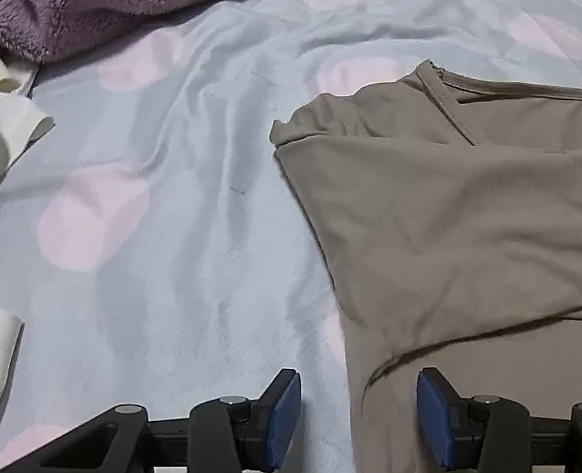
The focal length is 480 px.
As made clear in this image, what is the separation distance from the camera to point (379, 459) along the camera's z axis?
0.541 feet

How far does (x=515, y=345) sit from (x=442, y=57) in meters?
0.215

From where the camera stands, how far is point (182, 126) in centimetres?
28.6

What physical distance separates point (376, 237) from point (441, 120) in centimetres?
9.8

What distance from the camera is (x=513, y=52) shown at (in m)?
0.310

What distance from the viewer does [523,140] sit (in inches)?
9.98

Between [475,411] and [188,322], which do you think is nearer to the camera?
[475,411]

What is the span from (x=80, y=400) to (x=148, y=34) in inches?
11.65

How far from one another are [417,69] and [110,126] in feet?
0.671

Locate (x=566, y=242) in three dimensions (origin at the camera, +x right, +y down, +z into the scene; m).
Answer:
(0.130, 0.002, 0.199)

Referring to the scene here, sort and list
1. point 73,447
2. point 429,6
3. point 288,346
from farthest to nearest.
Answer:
point 429,6 → point 288,346 → point 73,447

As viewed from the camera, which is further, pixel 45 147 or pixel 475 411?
pixel 45 147

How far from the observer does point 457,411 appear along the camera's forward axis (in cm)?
10.2

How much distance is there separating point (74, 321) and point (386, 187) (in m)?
0.170

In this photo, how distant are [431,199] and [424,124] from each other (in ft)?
0.200

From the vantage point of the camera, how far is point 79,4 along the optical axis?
1.052 ft

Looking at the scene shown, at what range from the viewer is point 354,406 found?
0.175m

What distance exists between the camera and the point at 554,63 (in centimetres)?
30.0

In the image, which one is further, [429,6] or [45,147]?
[429,6]

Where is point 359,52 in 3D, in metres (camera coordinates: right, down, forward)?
(0.045, -0.131, 0.317)

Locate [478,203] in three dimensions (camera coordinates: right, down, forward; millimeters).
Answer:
(90, -17, 216)

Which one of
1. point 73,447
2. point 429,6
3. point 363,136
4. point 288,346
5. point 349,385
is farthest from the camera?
point 429,6

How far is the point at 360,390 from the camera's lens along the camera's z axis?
17.7 cm
